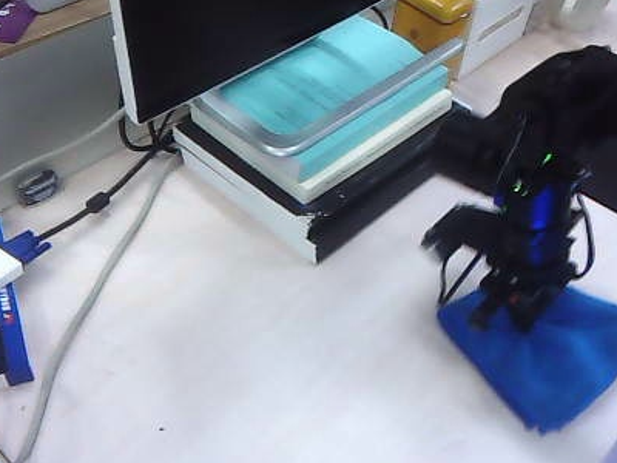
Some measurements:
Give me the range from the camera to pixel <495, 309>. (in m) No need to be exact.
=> Around 0.61m
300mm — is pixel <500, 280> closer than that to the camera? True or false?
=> False
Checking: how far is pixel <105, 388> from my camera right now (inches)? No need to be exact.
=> Around 24in
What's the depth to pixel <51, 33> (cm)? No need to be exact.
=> Around 72cm
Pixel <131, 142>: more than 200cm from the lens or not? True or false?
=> False
